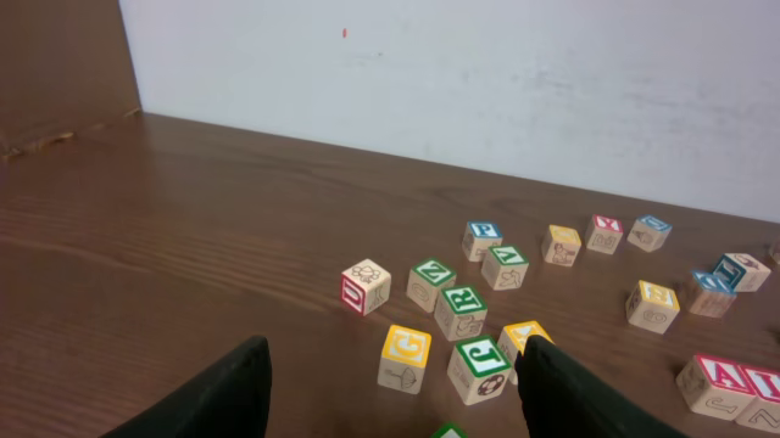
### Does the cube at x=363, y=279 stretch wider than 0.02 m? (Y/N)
Y

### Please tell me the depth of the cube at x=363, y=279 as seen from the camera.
0.318 m

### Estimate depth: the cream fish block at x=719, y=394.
0.269 m

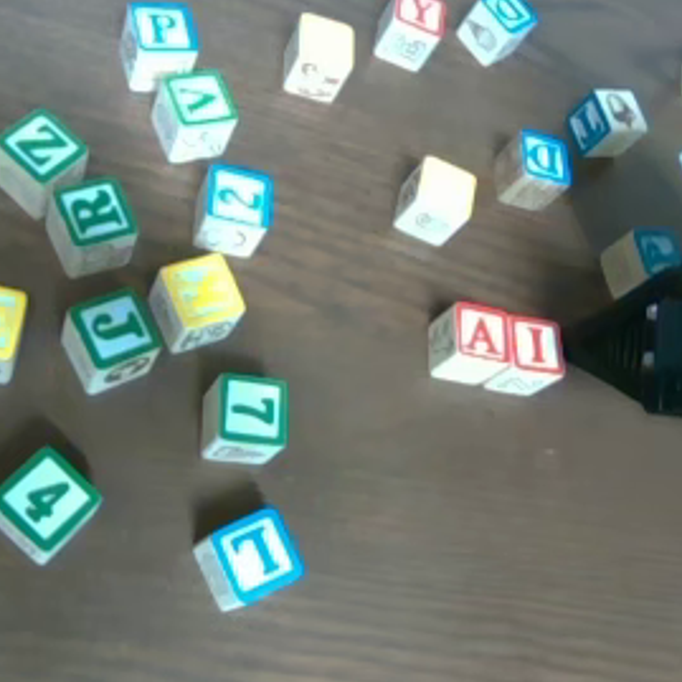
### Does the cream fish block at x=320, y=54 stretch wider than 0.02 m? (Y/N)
Y

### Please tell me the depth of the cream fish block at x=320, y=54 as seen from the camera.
0.430 m

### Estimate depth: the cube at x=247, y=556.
0.322 m

